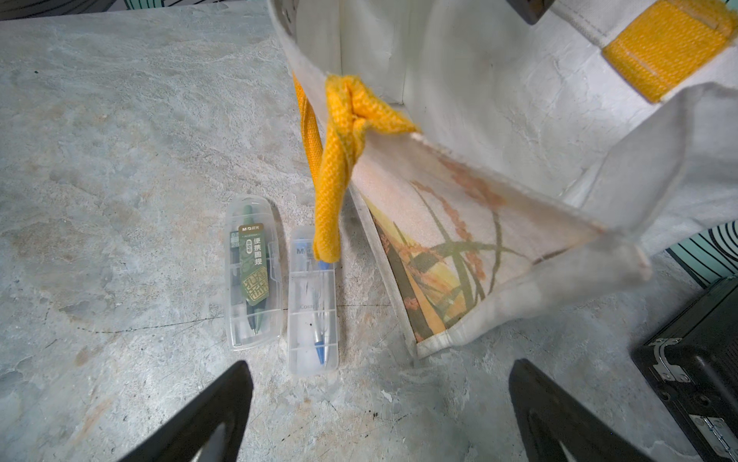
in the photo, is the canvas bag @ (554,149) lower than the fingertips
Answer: No.
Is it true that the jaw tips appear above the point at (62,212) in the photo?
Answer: No.
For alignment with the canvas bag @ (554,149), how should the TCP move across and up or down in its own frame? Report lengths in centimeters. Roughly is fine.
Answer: The alignment correction needed for the canvas bag @ (554,149) in the gripper's frame is 12 centimeters to the right and 5 centimeters up.
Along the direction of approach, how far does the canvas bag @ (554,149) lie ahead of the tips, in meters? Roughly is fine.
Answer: About 0.12 meters, forward only.
